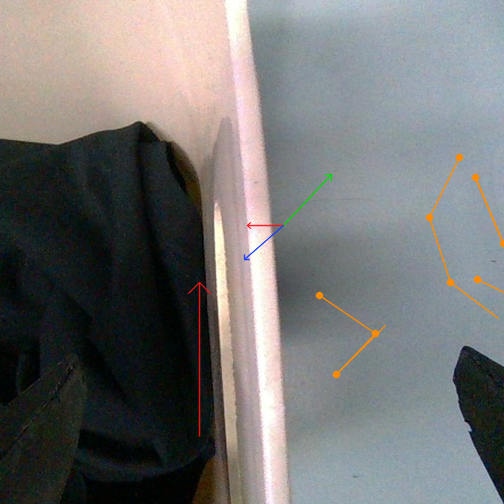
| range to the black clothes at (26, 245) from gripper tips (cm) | 14.3 |
